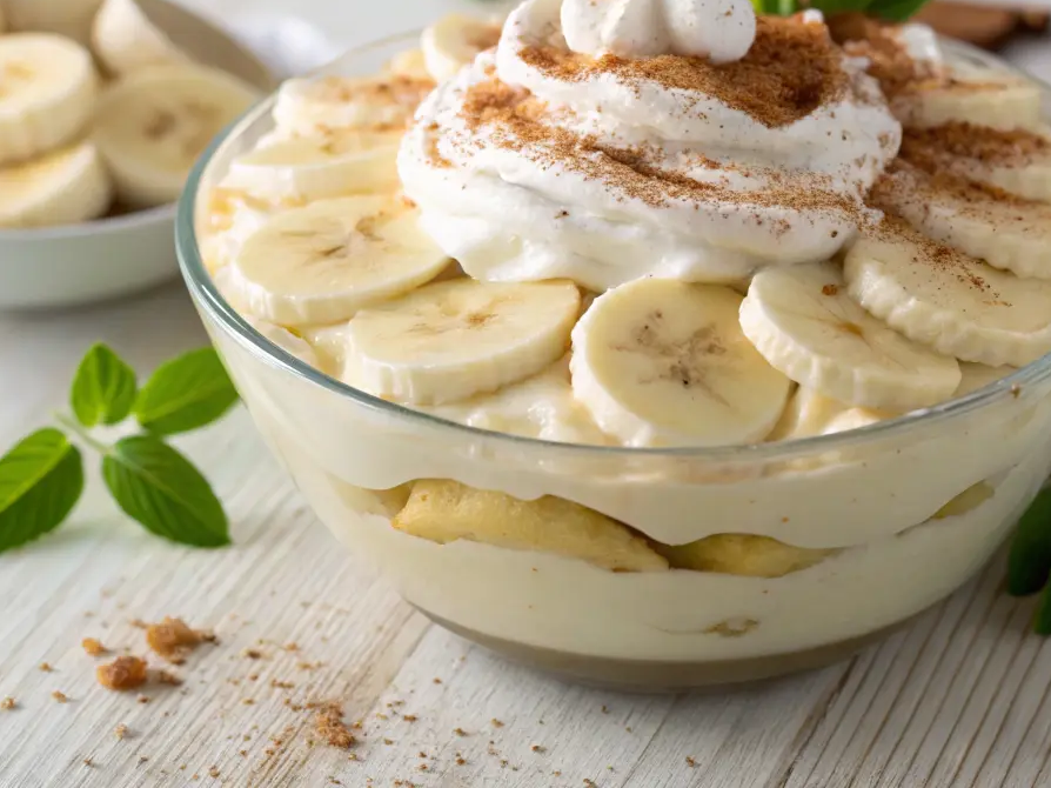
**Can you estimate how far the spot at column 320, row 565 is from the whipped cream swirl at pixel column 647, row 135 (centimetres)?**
11.9

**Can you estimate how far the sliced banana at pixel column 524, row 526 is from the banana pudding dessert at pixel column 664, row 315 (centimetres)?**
4.5

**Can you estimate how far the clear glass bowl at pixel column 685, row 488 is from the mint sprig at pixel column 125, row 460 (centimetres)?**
15.3

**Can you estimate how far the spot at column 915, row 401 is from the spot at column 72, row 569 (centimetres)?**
18.7

